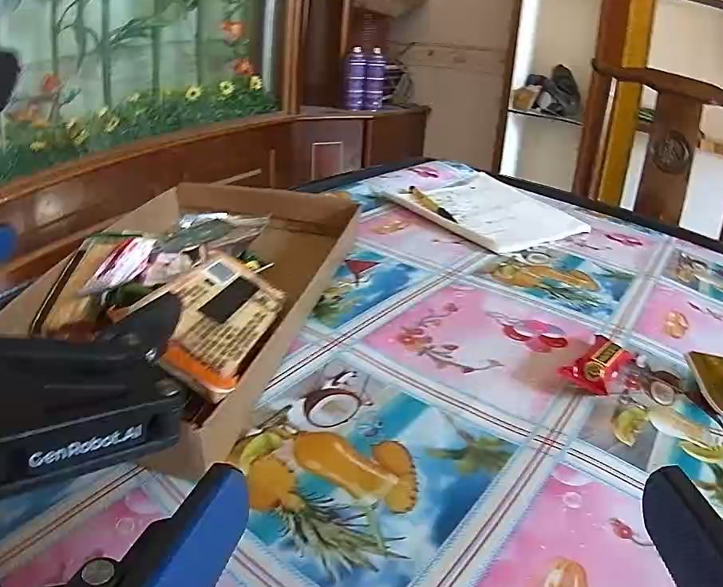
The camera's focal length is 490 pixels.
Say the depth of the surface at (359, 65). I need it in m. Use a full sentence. The surface at (359, 65) has a depth from the camera of 1.538 m.
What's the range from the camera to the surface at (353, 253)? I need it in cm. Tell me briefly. The depth of the surface at (353, 253) is 45.7 cm.
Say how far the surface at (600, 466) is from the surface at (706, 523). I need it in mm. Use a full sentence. A straight line from the surface at (600, 466) to the surface at (706, 523) would be 169 mm long.
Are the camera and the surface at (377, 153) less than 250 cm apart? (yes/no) Yes.
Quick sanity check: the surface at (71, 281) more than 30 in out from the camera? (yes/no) No.
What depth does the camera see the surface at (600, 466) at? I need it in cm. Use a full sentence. Along the camera's viewing axis, the surface at (600, 466) is 21.8 cm out.
